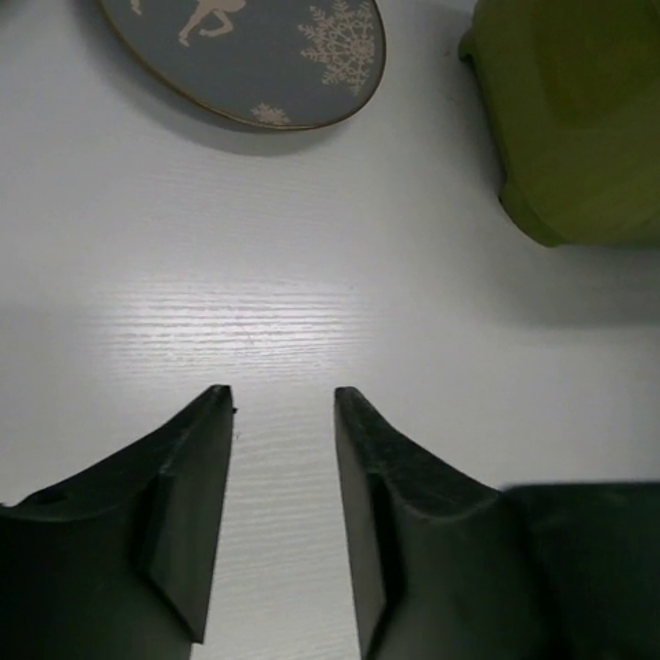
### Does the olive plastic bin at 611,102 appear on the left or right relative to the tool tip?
right

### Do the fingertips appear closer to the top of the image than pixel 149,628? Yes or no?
yes

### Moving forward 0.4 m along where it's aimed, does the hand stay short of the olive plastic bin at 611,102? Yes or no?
no

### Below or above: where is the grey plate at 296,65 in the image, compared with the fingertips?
above

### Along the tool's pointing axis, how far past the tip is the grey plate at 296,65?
29.8 cm

